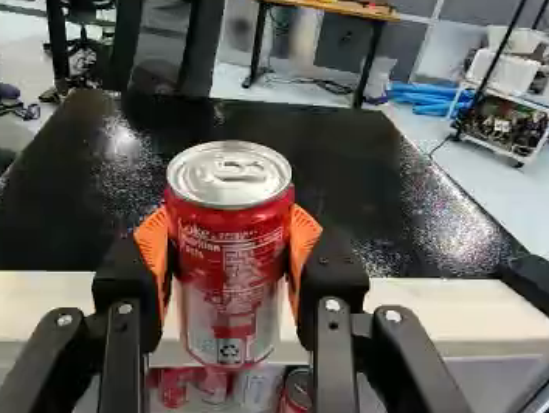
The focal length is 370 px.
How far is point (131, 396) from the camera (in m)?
0.098
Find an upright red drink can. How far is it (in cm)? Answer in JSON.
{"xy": [233, 235], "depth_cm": 14.5}
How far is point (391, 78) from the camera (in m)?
3.160
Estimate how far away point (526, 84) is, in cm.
225.6
